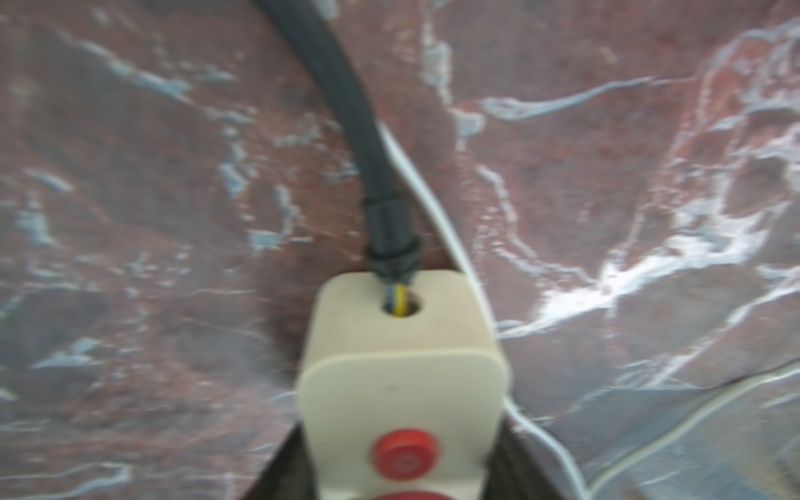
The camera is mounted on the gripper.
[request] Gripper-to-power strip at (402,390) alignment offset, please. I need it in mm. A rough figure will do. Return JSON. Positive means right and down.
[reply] {"right_mm": 1, "down_mm": -34}
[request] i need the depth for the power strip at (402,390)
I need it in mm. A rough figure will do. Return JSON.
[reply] {"result_mm": 61}
